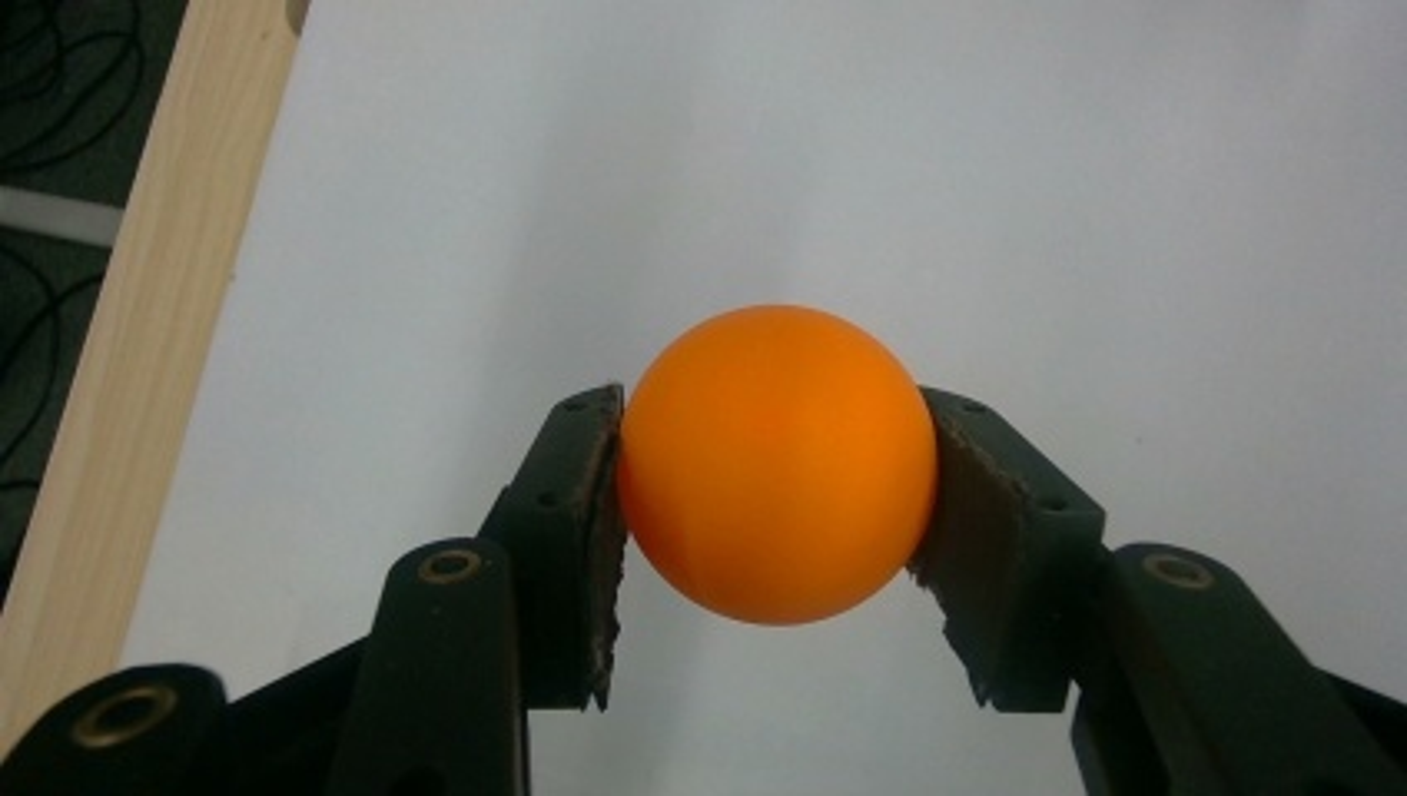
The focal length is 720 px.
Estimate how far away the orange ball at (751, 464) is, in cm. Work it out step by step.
Real size ≈ 3.5 cm
Opposite edges: (618, 464), (937, 464)
Size in pixels = 937 − 618 = 319 px
Depth = focal length × real size / size in pixels = 720 × 3.5 / 319 = 7.9 cm
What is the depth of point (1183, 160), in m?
0.247
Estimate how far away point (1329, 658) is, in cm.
21.9
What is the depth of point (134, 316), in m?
0.369
